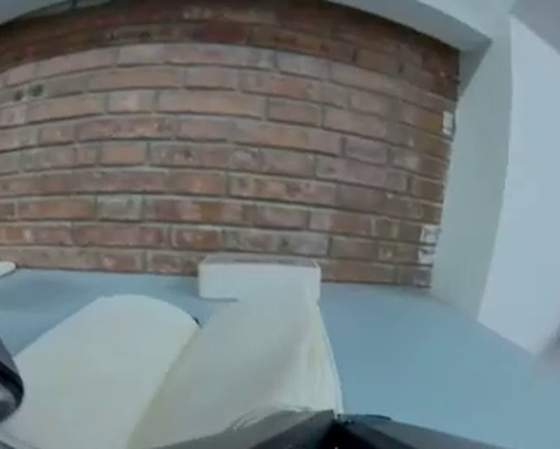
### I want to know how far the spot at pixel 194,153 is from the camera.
approx. 57.7 centimetres

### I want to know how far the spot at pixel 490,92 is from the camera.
approx. 48.2 centimetres

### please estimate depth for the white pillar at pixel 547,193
approx. 42.4 centimetres

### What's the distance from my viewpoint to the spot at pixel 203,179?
approx. 58.1 centimetres

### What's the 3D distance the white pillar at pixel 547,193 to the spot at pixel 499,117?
approx. 21.3 centimetres

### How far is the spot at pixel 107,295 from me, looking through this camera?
approx. 43.6 centimetres

